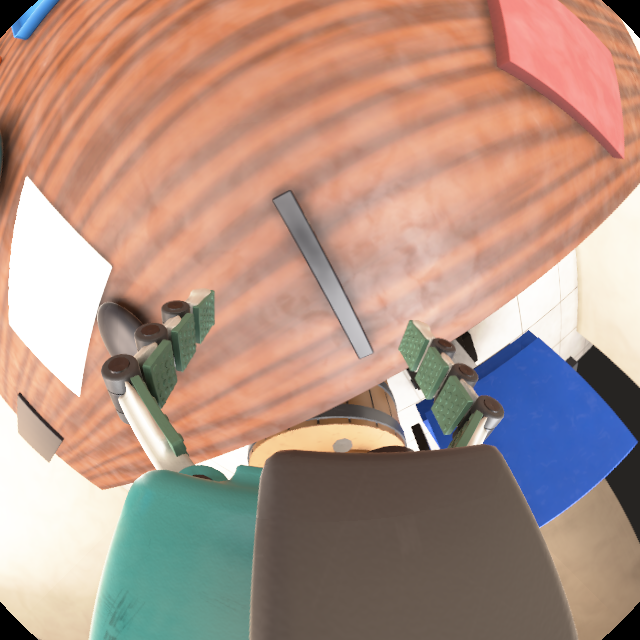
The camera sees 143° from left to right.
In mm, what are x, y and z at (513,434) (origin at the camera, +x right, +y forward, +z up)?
(478, 464, -283)

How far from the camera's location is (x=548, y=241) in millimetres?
220

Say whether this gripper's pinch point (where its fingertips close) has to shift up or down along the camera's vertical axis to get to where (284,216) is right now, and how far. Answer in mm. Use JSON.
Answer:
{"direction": "up", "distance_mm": 85}

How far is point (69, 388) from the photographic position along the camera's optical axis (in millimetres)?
298

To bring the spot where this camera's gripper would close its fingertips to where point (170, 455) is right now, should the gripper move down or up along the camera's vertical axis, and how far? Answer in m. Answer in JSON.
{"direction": "down", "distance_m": 0.035}

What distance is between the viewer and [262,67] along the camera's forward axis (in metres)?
0.14

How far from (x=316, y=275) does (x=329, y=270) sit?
1.2cm

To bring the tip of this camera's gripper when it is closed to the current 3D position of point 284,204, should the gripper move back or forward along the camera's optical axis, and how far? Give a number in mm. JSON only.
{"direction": "forward", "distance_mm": 42}

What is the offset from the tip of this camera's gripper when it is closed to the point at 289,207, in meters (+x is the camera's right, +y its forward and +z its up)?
(-0.020, 0.043, 0.092)

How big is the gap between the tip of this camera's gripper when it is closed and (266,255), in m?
0.10

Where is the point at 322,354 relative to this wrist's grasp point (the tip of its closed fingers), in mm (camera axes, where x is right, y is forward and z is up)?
(7, 127, -37)

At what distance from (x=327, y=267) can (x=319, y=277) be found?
0.037ft

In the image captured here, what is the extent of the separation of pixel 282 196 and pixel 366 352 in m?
0.17

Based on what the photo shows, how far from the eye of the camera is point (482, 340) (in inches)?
50.31

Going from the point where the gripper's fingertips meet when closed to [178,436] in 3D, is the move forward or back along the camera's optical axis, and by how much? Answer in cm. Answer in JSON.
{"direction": "back", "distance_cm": 9.5}

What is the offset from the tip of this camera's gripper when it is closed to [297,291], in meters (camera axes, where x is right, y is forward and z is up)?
(-0.017, 0.091, 0.028)

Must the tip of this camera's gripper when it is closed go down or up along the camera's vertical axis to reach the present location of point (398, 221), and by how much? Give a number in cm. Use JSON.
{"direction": "up", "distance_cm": 9.0}

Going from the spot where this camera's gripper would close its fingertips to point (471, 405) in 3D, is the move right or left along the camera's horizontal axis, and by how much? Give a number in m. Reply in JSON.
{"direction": "right", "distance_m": 0.072}

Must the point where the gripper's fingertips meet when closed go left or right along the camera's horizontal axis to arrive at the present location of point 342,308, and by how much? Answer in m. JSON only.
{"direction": "right", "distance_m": 0.025}

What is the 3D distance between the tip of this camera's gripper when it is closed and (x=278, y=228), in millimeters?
107
